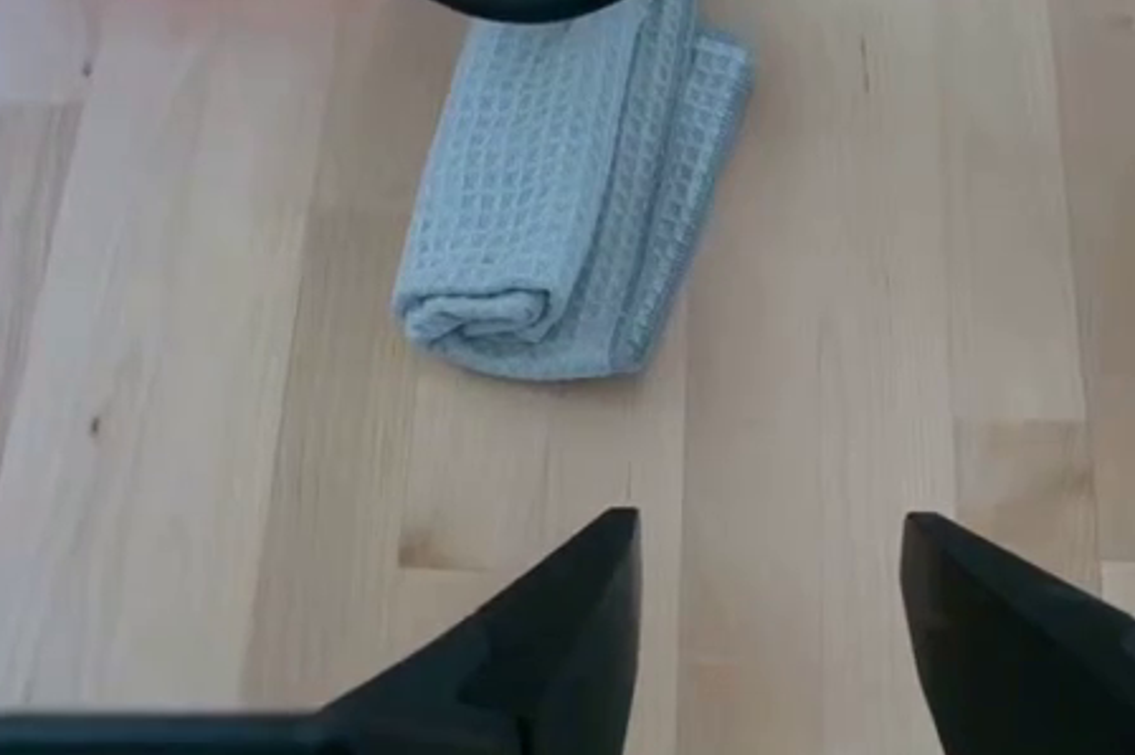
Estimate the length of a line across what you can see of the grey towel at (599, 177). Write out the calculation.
Real size ≈ 9.4 cm
Opposite edges: (440, 124), (705, 212)
Size in pixels = √((705 - 440)² + (212 - 124)²) = 279 px
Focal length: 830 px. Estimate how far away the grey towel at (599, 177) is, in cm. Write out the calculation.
Distance from the camera = focal length · real size / size in pixels = 830 · 9.4 / 279 = 28.0 cm
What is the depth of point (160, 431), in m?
0.282
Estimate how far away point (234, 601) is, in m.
0.268
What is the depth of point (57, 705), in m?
0.260
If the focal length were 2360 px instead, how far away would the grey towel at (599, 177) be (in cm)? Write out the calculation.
Distance from the camera = focal length · real size / size in pixels = 2360 · 9.4 / 279 = 79.5 cm
